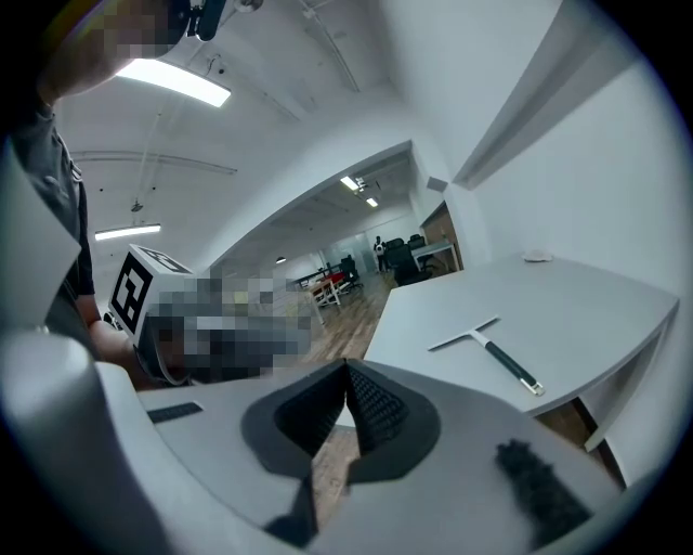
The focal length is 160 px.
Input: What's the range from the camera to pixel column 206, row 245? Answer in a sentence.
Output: The camera sees pixel column 206, row 245 at a depth of 3.23 m.
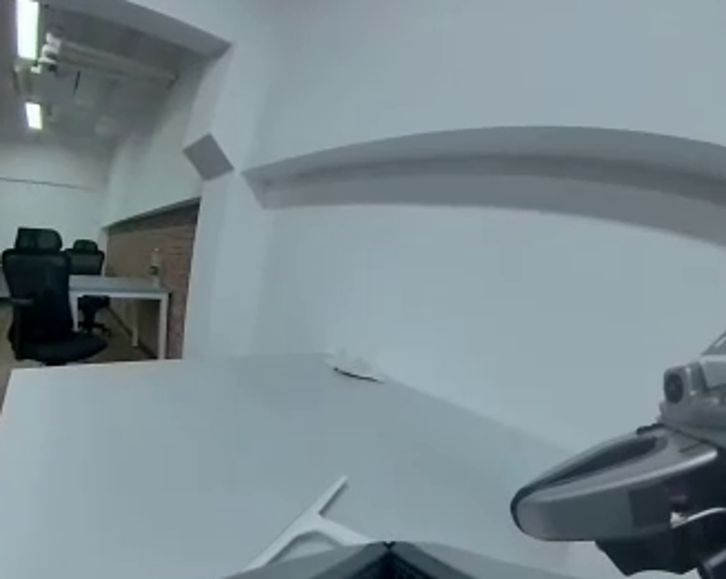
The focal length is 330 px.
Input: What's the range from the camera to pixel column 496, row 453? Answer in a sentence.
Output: The camera sees pixel column 496, row 453 at a depth of 0.61 m.
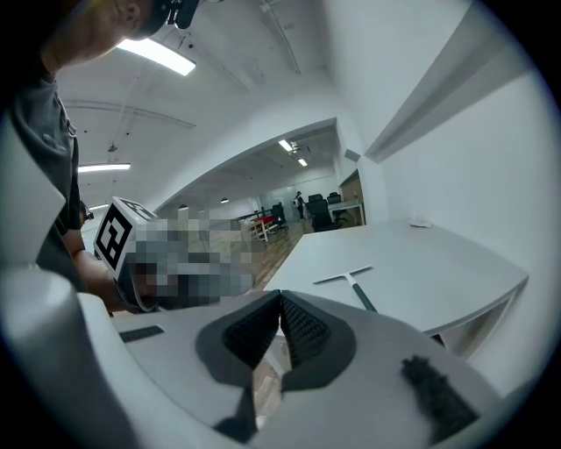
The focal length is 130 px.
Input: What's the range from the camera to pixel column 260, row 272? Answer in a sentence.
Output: The camera sees pixel column 260, row 272 at a depth of 2.34 m.
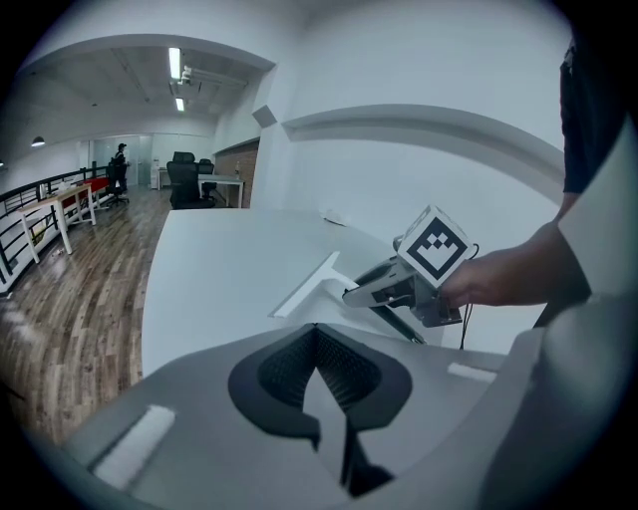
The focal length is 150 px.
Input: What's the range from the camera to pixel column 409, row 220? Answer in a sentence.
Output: The camera sees pixel column 409, row 220 at a depth of 0.76 m.
